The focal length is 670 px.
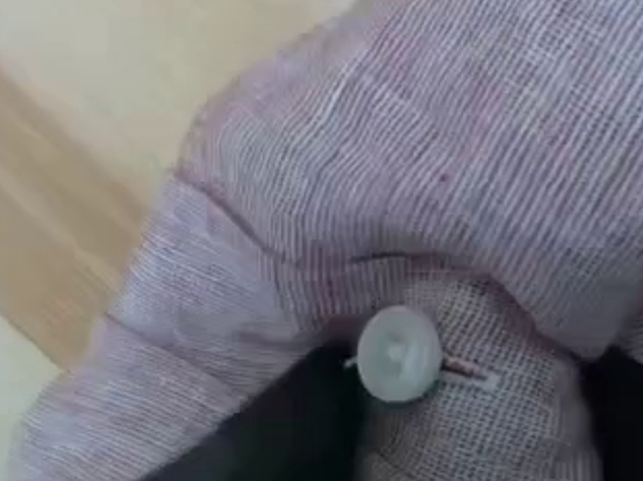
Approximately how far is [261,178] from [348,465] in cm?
3.9

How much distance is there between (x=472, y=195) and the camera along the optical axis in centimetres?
8.0

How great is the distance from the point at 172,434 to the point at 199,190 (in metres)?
0.034

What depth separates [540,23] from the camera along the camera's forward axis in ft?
0.258

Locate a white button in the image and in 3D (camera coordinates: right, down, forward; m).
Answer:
(393, 358), at (0.009, 0.015, 0.085)

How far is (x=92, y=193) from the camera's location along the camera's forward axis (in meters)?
0.123

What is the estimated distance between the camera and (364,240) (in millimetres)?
86

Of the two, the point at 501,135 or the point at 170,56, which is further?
the point at 170,56

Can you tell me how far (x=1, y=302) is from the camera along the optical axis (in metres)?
0.127

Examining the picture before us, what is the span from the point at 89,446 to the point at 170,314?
0.022 meters

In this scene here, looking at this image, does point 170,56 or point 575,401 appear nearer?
point 575,401

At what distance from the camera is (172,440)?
0.308ft

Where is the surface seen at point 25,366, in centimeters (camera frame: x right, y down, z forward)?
(-5.4, 2.3, 12.8)

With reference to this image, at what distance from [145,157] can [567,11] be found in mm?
75

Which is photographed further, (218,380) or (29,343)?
(29,343)

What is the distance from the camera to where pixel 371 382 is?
85 millimetres

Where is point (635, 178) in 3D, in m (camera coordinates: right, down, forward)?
(0.036, -0.007, 0.075)

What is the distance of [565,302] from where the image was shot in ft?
0.267
